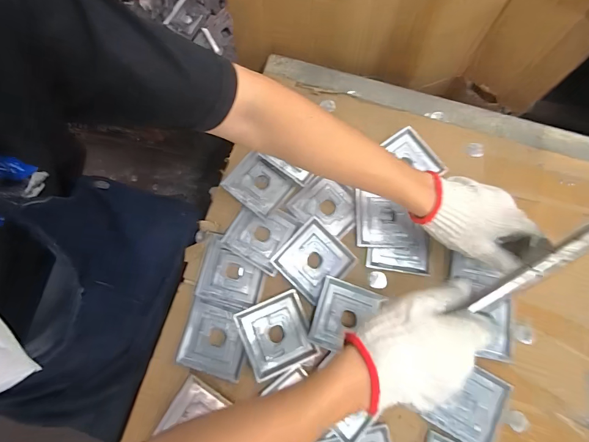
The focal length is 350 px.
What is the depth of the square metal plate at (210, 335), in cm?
48.1
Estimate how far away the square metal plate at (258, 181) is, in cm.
53.5
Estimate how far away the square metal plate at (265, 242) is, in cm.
51.5
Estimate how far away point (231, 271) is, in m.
0.50
